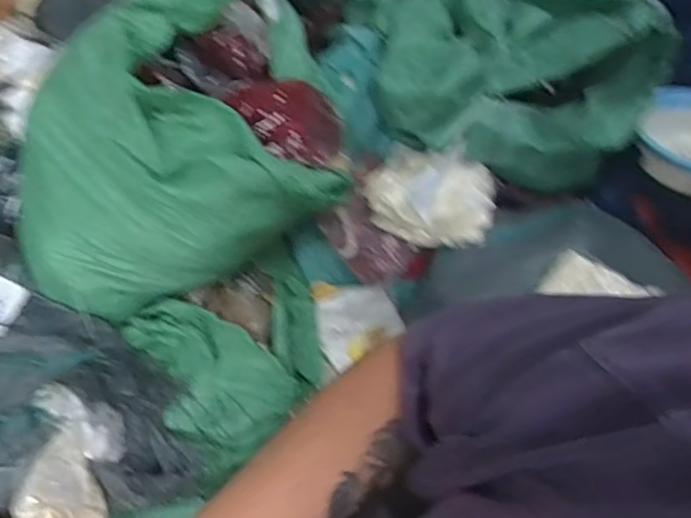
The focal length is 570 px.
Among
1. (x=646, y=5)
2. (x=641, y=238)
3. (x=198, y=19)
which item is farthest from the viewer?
(x=641, y=238)

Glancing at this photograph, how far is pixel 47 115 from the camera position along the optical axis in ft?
3.75

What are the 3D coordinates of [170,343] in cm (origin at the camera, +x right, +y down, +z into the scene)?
(-38.8, 18.7, 124.9)

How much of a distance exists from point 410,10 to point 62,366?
112.3 centimetres

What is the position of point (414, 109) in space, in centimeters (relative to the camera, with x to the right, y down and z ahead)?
(15.0, -32.8, 123.8)

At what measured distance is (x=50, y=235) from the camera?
1.15 metres

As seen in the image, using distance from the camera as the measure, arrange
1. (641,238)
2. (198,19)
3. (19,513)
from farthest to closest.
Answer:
(641,238) → (198,19) → (19,513)

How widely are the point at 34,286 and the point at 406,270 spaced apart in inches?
33.33

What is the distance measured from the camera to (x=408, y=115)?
4.090ft

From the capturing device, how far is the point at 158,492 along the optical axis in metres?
1.14

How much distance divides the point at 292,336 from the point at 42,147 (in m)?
0.70

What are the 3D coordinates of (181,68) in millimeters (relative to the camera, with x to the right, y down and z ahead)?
(-351, -407, 1165)

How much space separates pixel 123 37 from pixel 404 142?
2.253 feet

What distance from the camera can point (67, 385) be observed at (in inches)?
44.88

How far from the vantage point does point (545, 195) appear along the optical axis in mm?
1536

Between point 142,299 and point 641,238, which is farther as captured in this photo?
point 641,238

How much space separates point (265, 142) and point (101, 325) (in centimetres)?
52.7

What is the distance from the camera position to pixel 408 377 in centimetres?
41.3

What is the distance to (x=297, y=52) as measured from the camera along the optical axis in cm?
134.1

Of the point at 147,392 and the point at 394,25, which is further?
the point at 394,25

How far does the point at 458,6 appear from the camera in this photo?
1.34 m

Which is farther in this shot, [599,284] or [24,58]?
[24,58]

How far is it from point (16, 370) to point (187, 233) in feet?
1.43
